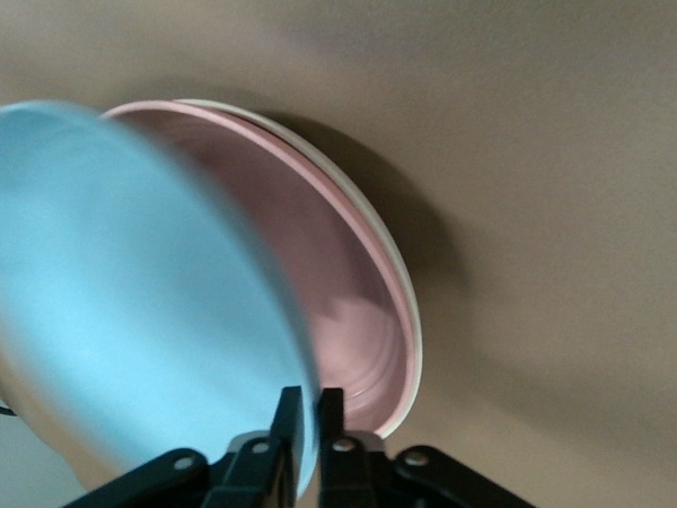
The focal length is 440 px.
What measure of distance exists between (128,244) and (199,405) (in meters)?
0.087

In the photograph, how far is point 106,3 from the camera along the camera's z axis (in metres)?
0.223

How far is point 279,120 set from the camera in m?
0.201

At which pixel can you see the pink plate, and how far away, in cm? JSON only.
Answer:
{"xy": [350, 305], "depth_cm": 22.0}

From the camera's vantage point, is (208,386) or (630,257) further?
(208,386)

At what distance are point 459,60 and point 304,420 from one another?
13.6 centimetres

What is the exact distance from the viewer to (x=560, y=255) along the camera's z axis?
166 mm

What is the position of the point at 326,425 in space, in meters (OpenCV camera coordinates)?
(-0.004, 0.052, 0.133)

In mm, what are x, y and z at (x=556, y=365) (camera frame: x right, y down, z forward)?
(94, 48, 187)

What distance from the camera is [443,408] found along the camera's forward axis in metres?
0.231

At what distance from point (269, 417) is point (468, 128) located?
14.9cm

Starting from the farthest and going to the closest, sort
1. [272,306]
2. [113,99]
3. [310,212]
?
1. [113,99]
2. [310,212]
3. [272,306]

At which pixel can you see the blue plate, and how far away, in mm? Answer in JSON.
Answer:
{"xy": [124, 305], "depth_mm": 218}

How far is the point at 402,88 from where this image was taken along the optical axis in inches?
6.57

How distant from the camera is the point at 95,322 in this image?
22.6 cm

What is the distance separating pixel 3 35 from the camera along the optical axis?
0.281m

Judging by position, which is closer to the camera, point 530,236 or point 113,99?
point 530,236

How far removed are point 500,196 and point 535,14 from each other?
0.062 metres

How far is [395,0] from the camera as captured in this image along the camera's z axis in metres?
0.154
